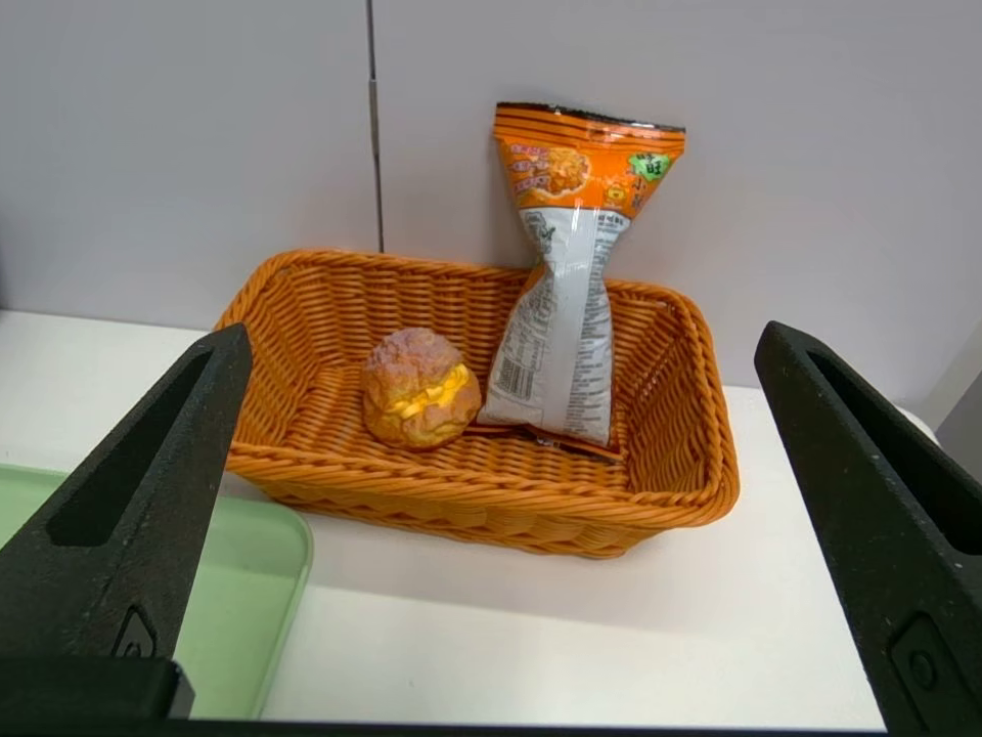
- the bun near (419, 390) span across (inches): 3.0
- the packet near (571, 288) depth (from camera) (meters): 0.367
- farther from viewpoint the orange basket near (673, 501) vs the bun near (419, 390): bun
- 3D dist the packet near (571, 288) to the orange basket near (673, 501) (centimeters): 12.7
